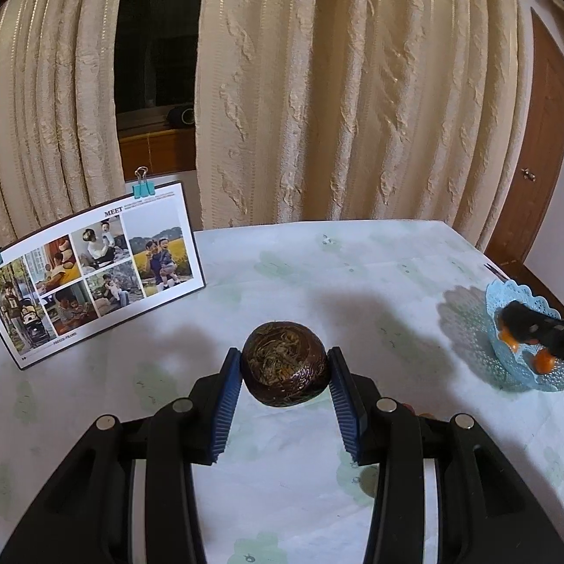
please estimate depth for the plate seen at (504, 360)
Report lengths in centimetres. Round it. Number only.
23
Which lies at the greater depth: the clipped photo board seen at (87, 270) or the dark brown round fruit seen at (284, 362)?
clipped photo board
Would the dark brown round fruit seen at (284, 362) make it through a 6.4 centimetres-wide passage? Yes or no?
yes
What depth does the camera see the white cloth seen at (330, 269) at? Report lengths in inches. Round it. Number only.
16
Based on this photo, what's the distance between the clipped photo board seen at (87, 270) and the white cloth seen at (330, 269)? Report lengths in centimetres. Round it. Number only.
33
